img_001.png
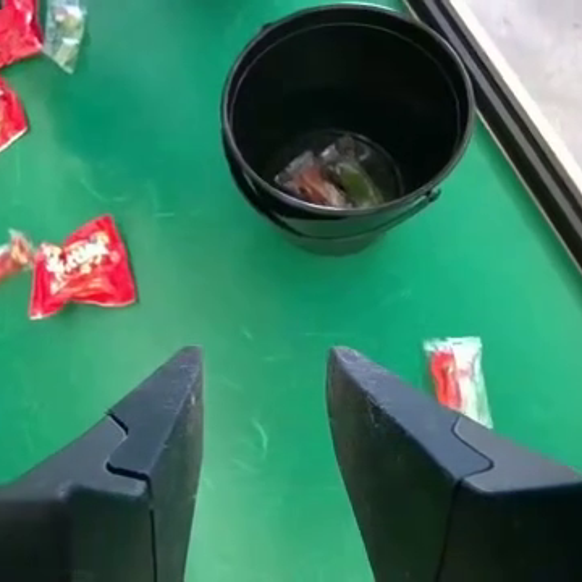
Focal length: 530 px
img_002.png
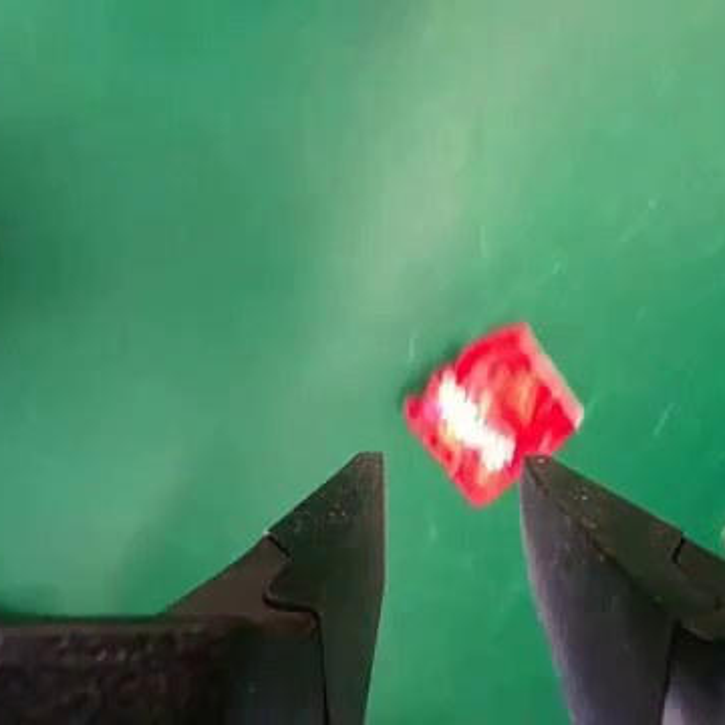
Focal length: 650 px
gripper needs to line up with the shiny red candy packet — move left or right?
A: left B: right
B
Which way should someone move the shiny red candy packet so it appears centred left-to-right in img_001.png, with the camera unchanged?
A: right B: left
A
